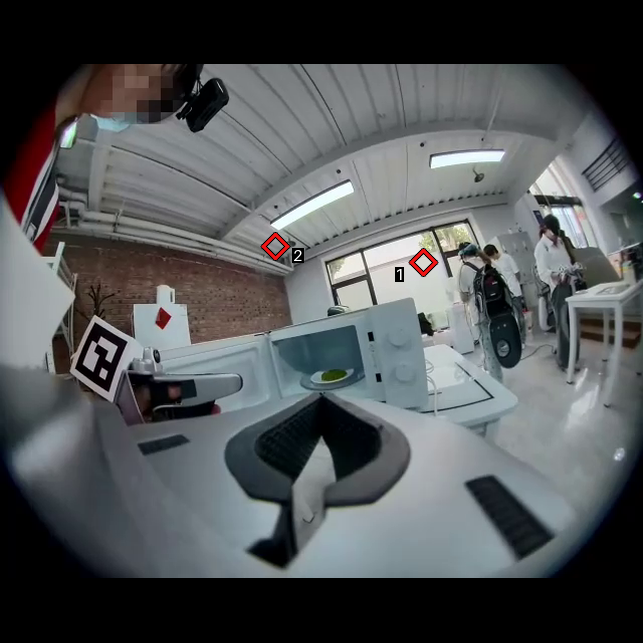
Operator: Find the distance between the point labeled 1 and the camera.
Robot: approx. 2.46m
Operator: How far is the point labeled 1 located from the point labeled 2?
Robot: approx. 2.90m
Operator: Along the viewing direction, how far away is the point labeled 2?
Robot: approx. 2.83m
